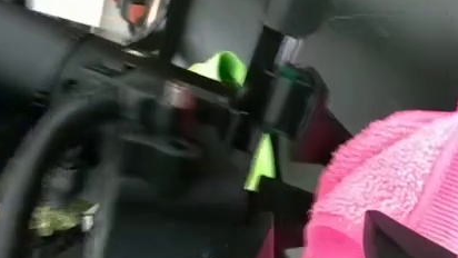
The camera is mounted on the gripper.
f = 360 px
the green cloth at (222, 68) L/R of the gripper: left
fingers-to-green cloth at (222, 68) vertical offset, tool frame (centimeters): up 2.5
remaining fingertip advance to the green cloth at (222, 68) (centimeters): 21.3
